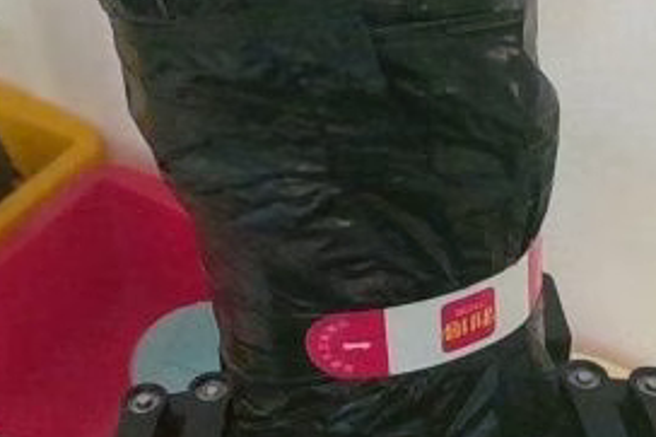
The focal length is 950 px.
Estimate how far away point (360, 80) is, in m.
0.096
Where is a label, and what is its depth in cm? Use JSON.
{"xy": [375, 341], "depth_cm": 11.4}
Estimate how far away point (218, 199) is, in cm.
10.5
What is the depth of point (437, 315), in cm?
11.4
